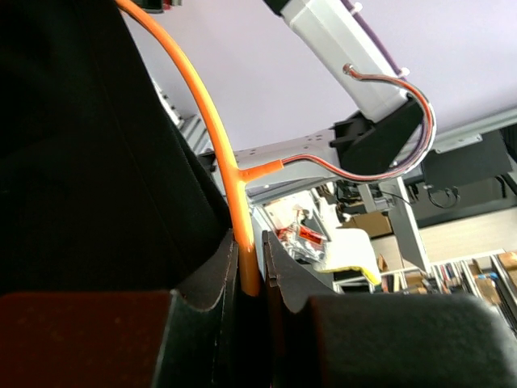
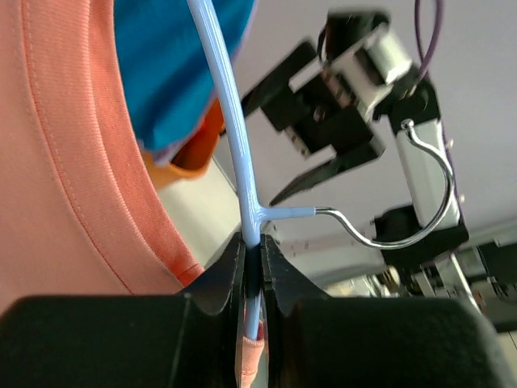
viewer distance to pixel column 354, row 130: 32.8 centimetres
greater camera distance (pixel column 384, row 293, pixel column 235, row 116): pixel column 384, row 293
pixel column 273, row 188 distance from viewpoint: 93.0 centimetres
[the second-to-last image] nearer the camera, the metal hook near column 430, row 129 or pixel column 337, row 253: the metal hook near column 430, row 129
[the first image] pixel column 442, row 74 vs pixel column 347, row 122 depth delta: 20.7 centimetres
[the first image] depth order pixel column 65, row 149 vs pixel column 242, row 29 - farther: pixel column 242, row 29
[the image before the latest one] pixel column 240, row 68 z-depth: 72.0 centimetres
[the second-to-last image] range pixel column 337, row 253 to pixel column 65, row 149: 196.8 centimetres
